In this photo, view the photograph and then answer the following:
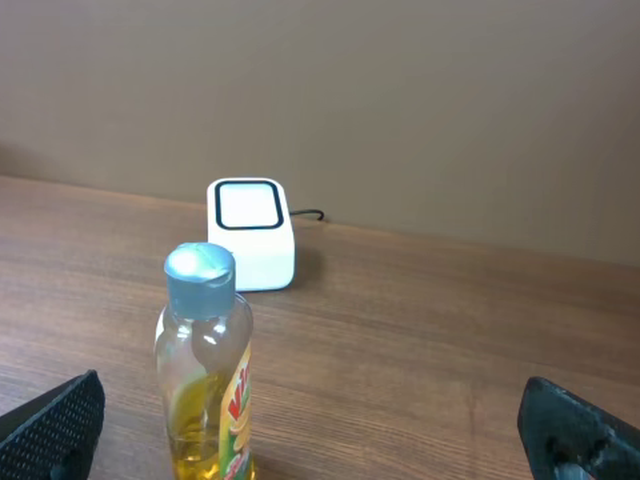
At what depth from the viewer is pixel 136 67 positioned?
607 millimetres

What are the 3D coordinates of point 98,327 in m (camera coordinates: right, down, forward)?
(-0.203, 0.080, 0.391)

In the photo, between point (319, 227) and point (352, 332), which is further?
point (319, 227)

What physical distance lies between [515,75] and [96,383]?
55.7cm

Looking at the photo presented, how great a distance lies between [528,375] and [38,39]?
0.76 meters

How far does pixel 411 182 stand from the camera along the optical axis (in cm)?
59.9

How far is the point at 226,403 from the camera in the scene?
0.21 m

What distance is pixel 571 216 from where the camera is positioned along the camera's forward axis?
576 millimetres

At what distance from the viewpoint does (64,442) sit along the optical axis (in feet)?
0.26

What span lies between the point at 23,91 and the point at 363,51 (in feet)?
1.74

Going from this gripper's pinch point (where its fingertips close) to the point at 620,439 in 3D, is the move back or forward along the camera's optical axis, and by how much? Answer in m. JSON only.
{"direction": "back", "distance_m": 0.028}

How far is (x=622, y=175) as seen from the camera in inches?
21.30

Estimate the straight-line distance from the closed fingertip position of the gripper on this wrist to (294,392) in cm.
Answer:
25.9

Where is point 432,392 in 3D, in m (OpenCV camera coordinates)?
(0.091, 0.123, 0.350)

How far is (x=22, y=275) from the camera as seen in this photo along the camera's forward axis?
1.506ft

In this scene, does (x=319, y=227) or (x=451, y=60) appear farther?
(x=319, y=227)

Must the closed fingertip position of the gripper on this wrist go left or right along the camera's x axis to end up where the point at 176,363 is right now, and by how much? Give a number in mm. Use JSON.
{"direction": "left", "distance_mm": 63}

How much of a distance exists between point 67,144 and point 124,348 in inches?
18.42

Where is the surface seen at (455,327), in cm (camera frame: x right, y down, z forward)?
(13.4, 8.7, 43.2)

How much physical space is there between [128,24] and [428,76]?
411 mm

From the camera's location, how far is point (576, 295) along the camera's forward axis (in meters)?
0.51

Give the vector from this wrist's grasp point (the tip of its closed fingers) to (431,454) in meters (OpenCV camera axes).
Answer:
(0.079, 0.113, 0.203)

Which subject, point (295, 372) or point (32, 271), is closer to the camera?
point (295, 372)

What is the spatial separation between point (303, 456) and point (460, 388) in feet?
0.48

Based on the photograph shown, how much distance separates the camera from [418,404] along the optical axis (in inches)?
13.28

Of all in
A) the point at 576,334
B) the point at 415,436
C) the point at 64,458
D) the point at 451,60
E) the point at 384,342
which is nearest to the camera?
the point at 64,458

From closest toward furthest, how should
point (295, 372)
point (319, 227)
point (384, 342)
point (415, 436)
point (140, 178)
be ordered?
1. point (415, 436)
2. point (295, 372)
3. point (384, 342)
4. point (319, 227)
5. point (140, 178)
